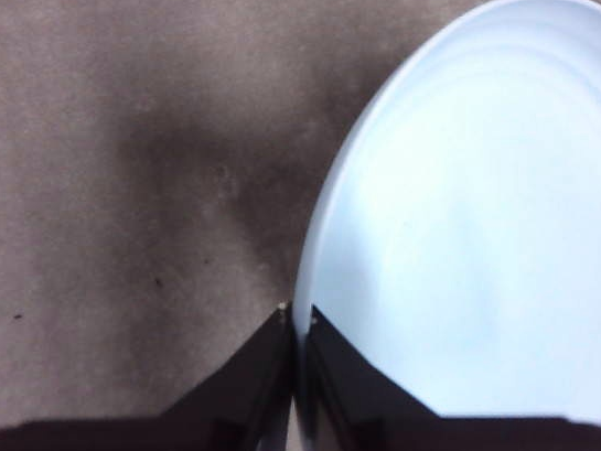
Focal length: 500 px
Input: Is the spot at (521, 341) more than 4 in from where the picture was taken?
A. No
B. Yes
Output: B
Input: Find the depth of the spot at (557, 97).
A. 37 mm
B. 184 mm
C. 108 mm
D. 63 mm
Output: B
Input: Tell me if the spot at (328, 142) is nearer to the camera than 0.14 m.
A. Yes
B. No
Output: B
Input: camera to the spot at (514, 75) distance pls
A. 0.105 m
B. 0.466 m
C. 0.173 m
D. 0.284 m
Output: C
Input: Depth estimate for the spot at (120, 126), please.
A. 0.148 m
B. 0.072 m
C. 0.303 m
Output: C
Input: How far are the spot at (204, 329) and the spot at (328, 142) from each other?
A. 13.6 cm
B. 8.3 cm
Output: A
